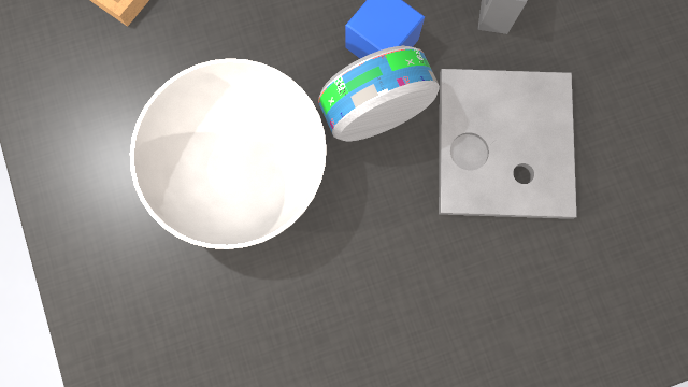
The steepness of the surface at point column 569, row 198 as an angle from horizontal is 0°.
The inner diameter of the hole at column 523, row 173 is 16 mm.
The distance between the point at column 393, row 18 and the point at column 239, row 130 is 148 mm.
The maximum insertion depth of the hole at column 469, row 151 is 5 mm.
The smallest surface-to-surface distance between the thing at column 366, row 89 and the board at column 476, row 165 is 17 mm.
